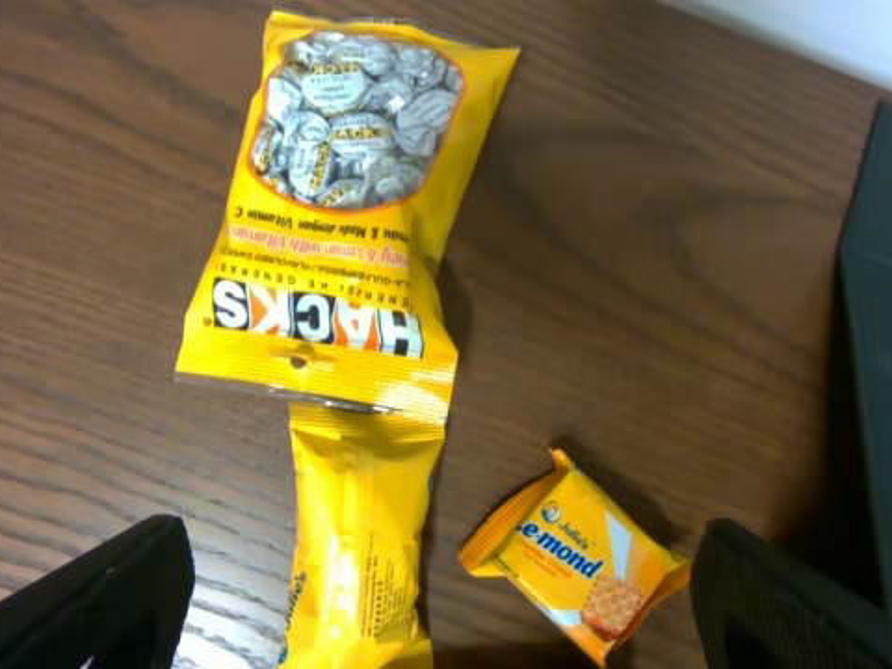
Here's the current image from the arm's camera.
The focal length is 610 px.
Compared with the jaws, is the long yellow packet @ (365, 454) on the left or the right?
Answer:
Left.
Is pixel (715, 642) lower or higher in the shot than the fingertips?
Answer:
Lower.
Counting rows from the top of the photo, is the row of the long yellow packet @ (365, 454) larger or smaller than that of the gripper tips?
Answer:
Smaller.
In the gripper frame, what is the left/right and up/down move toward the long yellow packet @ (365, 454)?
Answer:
Left 27 millimetres, down 71 millimetres.
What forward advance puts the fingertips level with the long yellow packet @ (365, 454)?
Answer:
Approx. 117 millimetres.
